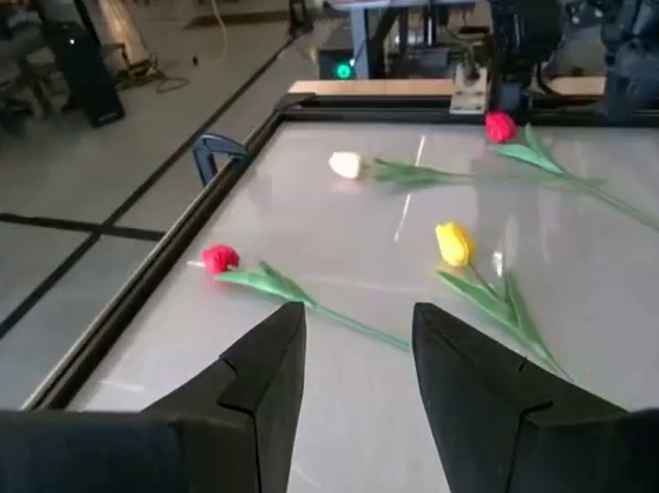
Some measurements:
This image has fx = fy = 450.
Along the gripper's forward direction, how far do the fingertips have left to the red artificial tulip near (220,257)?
About 34.6 cm.
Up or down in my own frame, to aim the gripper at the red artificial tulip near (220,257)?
Down.
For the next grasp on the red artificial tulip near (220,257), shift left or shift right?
Left.
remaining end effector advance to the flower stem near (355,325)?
About 27.2 cm.
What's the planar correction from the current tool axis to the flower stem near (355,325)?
Right by 1.9 cm and down by 15.5 cm.
